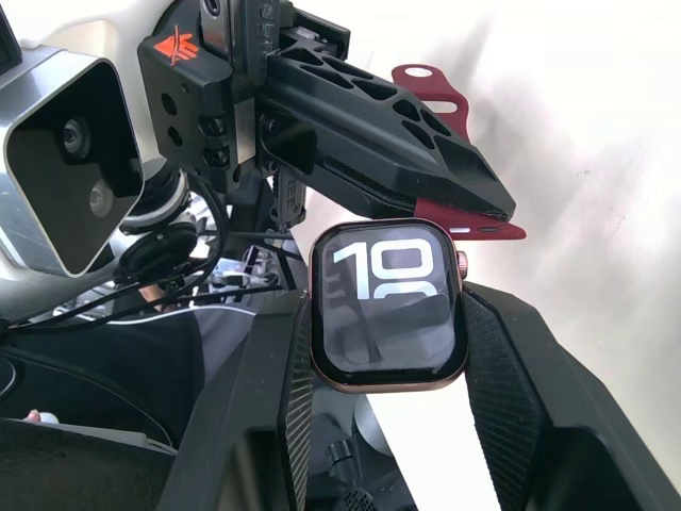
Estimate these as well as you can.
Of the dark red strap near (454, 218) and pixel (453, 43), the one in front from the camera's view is the dark red strap near (454, 218).
